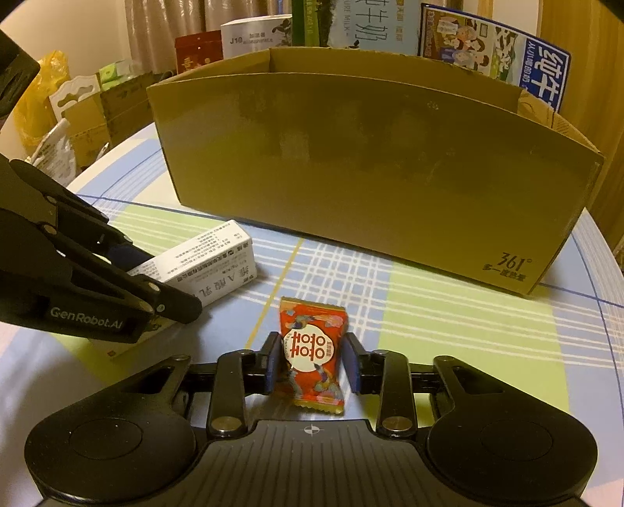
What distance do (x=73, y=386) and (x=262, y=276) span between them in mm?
165

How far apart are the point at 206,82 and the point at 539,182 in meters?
0.223

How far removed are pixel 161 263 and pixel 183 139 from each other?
0.373 feet

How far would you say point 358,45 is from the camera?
0.359 m

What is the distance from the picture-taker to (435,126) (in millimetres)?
134

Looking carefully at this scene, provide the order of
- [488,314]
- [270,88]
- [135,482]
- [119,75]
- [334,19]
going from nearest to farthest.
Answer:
[135,482] < [270,88] < [488,314] < [334,19] < [119,75]

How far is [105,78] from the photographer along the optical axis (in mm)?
897

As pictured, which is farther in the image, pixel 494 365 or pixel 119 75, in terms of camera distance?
pixel 119 75

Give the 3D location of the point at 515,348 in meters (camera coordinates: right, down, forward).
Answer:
(0.141, 0.054, 0.160)

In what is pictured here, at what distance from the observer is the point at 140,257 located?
16.3 cm

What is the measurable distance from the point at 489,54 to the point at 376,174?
42.0 centimetres

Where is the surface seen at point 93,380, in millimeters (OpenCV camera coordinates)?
(-144, 74, 143)

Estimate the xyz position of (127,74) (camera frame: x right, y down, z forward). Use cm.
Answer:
(-85.1, -90.5, 92.3)

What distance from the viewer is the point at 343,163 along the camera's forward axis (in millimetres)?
175

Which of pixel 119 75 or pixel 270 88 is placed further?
pixel 119 75

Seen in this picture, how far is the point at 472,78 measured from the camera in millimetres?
243

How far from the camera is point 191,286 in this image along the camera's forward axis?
0.171 m

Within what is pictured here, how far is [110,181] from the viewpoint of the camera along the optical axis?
0.329 meters

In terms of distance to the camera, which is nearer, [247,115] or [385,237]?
[247,115]

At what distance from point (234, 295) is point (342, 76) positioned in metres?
0.156

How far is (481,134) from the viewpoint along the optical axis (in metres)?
0.125

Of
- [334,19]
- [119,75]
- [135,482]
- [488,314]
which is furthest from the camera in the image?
[119,75]

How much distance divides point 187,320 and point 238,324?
0.034 m
